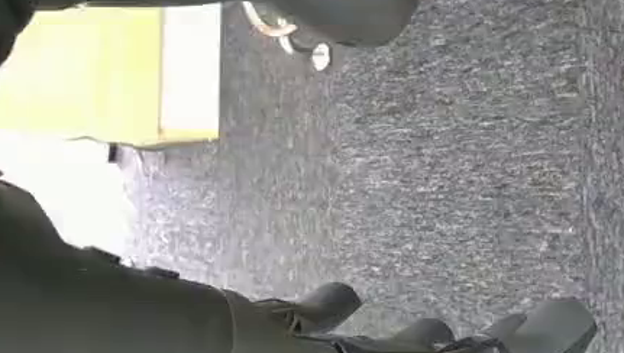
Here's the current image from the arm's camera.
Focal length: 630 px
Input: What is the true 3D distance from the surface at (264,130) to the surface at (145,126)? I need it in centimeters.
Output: 32.6
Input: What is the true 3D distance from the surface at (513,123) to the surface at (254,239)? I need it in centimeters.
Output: 62.4
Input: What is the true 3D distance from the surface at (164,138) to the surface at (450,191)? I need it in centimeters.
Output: 78.7
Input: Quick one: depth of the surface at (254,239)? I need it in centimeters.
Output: 120.7
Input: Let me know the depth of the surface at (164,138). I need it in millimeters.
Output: 1408
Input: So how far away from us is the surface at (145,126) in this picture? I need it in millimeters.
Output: 1386
